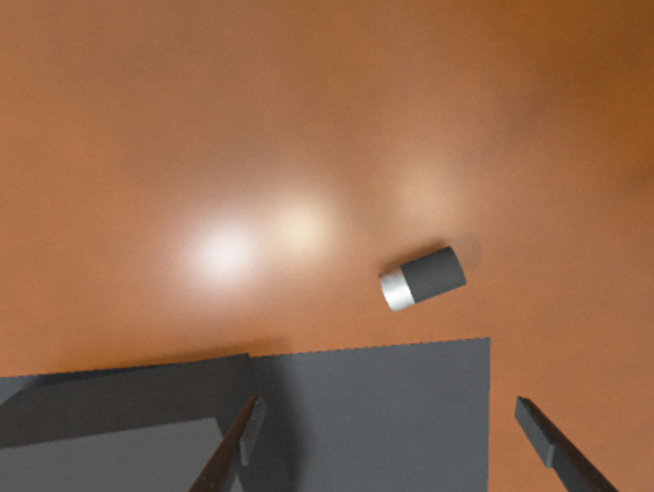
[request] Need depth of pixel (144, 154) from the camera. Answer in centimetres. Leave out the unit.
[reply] 28.2
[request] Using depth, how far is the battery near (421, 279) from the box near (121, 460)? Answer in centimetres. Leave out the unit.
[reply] 26.0
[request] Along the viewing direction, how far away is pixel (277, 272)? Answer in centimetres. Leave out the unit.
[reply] 30.2
